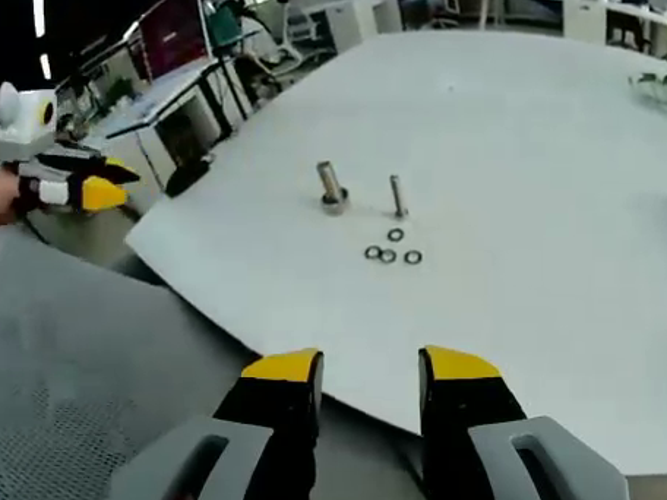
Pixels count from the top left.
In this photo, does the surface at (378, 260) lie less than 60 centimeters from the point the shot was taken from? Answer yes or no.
Yes.
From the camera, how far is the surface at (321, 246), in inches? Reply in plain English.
The camera is separated from the surface at (321, 246) by 14.6 inches.
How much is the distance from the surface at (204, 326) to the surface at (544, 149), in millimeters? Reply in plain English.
Between the surface at (204, 326) and the surface at (544, 149), the distance is 524 millimeters.
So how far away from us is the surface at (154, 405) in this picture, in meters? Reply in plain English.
Looking through the camera, the surface at (154, 405) is about 0.263 meters away.
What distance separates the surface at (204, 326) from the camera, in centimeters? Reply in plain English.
In this image, the depth of the surface at (204, 326) is roughly 36.0 centimeters.
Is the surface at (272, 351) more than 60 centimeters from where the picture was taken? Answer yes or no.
No.
